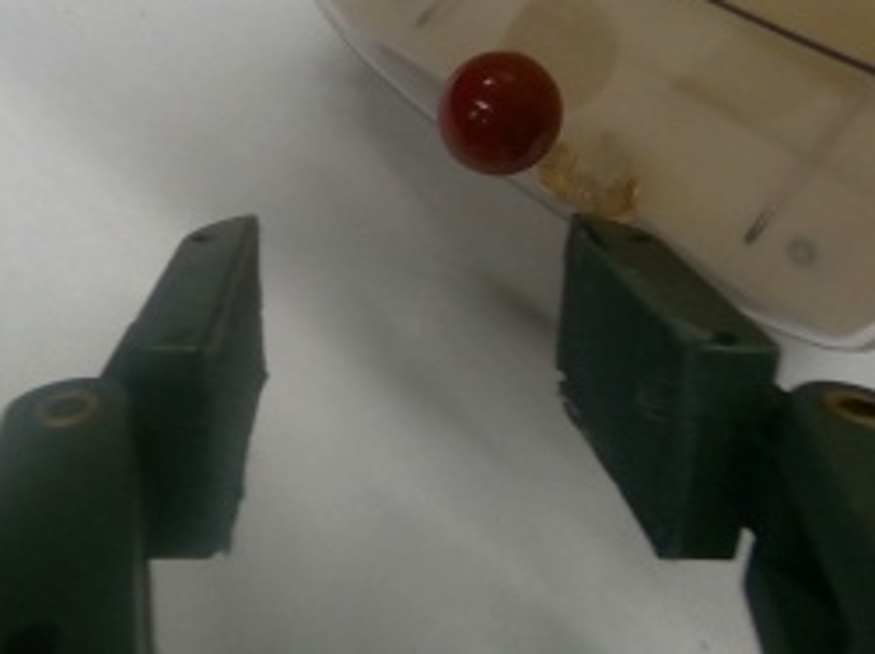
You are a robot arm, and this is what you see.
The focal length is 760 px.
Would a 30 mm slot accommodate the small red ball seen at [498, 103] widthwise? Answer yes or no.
Yes.
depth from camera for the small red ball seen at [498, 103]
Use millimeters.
~104 mm.
